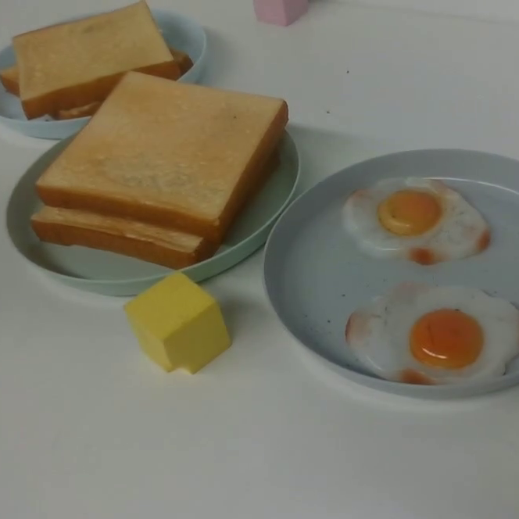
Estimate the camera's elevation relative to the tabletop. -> The lens's height over the tabletop is 0.285 meters.
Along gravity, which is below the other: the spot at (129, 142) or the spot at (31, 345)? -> The one that's lower is the spot at (31, 345).
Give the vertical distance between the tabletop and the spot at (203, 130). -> Measured up from the tabletop, the spot at (203, 130) is at 0.045 meters.
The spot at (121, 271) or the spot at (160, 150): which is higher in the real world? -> The one that's higher is the spot at (160, 150).
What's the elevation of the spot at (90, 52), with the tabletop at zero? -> Measured up from the tabletop, the spot at (90, 52) is at 0.035 meters.
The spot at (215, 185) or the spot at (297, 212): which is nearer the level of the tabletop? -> The one that's lower is the spot at (297, 212).
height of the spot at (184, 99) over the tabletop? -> The spot at (184, 99) is 0.051 meters above the tabletop.
